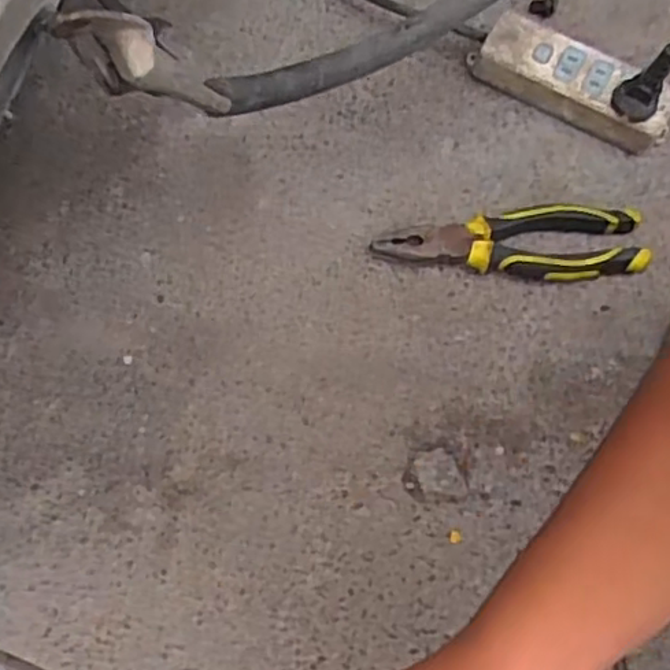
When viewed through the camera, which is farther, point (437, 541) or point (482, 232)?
point (482, 232)

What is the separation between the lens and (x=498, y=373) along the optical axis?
0.554 m

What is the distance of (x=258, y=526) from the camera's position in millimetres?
505

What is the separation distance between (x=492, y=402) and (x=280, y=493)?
16.0 centimetres

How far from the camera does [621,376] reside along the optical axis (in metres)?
0.555

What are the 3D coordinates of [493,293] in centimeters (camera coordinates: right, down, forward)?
(11.6, -3.0, 57.5)

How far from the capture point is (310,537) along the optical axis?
0.504 m

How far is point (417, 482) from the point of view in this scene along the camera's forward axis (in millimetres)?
510

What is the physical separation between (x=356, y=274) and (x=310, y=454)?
139 mm

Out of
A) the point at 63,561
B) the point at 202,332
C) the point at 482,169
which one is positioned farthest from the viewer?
the point at 482,169

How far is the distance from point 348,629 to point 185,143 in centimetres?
38.4

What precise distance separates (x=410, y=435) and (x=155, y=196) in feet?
0.874

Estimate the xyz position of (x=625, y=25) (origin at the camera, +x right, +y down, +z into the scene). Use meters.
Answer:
(0.251, -0.268, 0.679)

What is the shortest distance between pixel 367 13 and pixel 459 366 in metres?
0.332

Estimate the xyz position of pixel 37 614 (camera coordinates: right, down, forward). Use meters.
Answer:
(-0.182, 0.171, 0.477)

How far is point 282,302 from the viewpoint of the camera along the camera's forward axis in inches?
22.38

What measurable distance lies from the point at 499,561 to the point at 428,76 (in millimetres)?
386

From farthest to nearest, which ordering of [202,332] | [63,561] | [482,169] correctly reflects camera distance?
1. [482,169]
2. [202,332]
3. [63,561]

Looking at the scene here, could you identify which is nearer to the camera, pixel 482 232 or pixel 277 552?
pixel 277 552

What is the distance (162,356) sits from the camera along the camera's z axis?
0.550 metres

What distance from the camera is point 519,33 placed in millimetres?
617

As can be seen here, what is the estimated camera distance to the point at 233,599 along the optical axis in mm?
488

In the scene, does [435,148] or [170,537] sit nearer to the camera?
[170,537]
